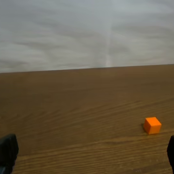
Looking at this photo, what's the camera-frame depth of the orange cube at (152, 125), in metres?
0.340m
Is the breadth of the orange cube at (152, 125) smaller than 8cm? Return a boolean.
true
